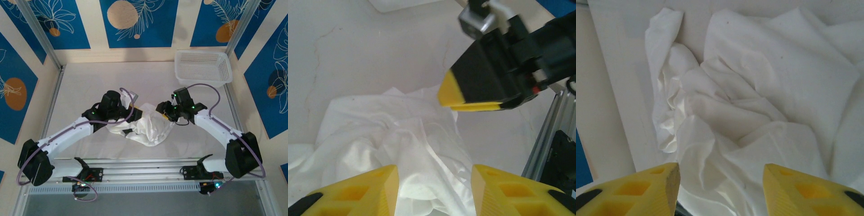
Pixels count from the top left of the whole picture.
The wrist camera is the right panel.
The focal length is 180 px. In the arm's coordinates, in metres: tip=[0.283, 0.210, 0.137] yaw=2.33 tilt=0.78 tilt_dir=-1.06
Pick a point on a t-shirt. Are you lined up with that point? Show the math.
T-shirt: at (756, 103)
Where the gripper would land if lowered vertically: (775, 136)
Gap right in the picture ≈ -0.035 m
Gap up in the picture ≈ 0.014 m
Picture right, in the arm's axes = (cos(yaw), sin(yaw)) = (cos(2.33), sin(2.33)) = (-0.688, 0.725)
Picture up, in the arm's axes = (-sin(yaw), cos(yaw)) = (-0.725, -0.688)
Move = gap right * picture right + gap up * picture up = -0.035 * (-0.688, 0.725) + 0.014 * (-0.725, -0.688) = (0.014, -0.035) m
Target = tip + move = (0.283, 0.210) + (0.014, -0.035) = (0.297, 0.175) m
Length of the move = sqrt(0.014^2 + (-0.035)^2) = 0.038 m
Lined up (within 0.02 m)? 0.038 >= 0.02, so no
